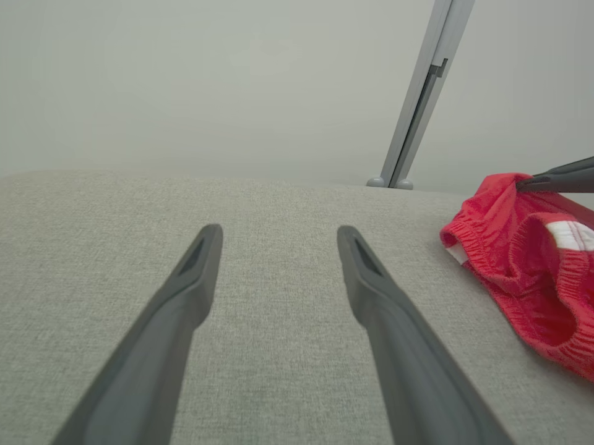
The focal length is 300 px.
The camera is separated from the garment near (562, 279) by 212 mm.
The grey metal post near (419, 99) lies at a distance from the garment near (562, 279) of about 516 mm.
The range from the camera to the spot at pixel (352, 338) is 206 mm.
